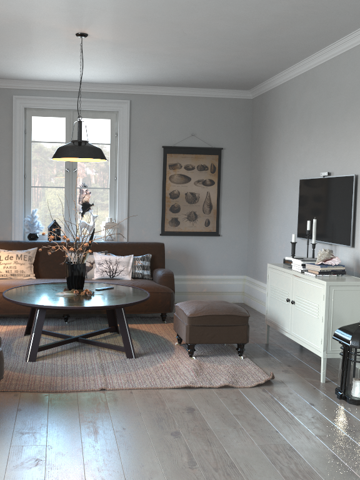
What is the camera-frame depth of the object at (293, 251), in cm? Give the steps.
Edges: (294, 233), (291, 264)
Actual size parallel to the image plane ≈ 27.0 cm
Size in pixels = sqrt((294 - 291)^2 + (264 - 233)^2) = 31 px
Focal length ≈ 550 px
Distance = focal length * actual size / size in pixels = 550 * 27.0 / 31 = 479.0 cm
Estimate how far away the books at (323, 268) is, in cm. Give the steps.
Edges: (306, 267), (345, 268)
Actual size parallel to the image plane ≈ 30.9 cm
Size in pixels = sqrt((345 - 306)^2 + (268 - 267)^2) = 39 px
Distance = focal length * actual size / size in pixels = 550 * 30.9 / 39 = 435.8 cm
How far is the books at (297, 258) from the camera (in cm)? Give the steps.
Edges: (284, 257), (315, 259)
Actual size parallel to the image plane ≈ 28.4 cm
Size in pixels = sqrt((315 - 284)^2 + (259 - 257)^2) = 31 px
Distance = focal length * actual size / size in pixels = 550 * 28.4 / 31 = 503.9 cm
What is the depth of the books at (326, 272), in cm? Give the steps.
Edges: (308, 272), (345, 272)
Actual size parallel to the image plane ≈ 30.2 cm
Size in pixels = 345 - 308 = 37 px
Distance = focal length * actual size / size in pixels = 550 * 30.2 / 37 = 448.9 cm
